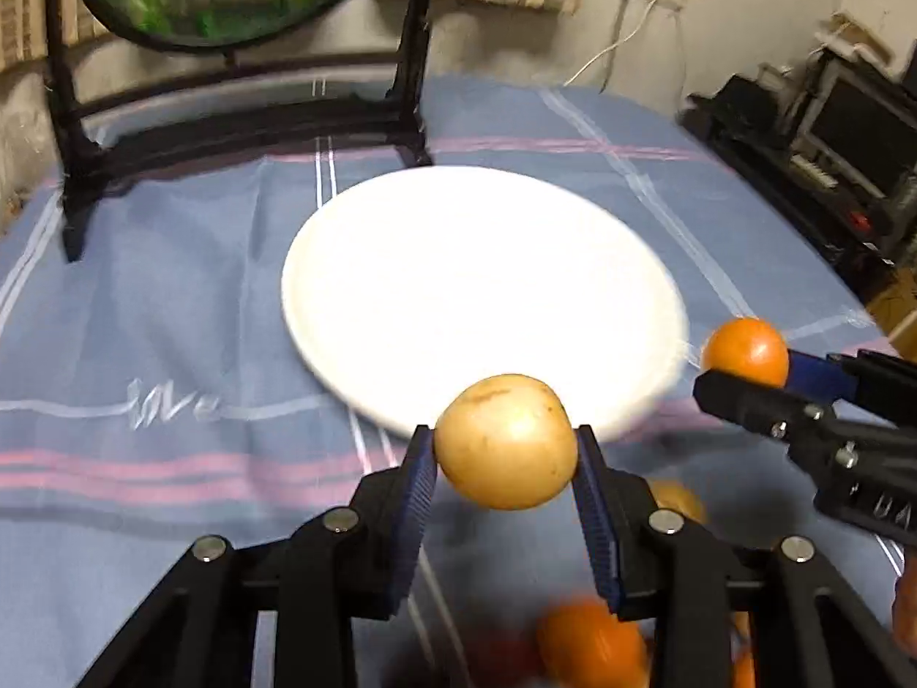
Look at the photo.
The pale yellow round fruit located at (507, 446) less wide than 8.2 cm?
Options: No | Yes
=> Yes
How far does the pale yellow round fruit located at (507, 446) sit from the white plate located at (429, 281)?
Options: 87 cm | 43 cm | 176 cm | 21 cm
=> 21 cm
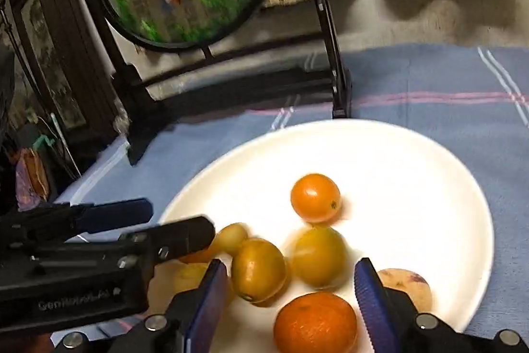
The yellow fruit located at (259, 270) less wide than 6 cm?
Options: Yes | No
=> Yes
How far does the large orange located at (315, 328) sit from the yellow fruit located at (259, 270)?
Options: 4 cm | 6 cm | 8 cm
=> 6 cm
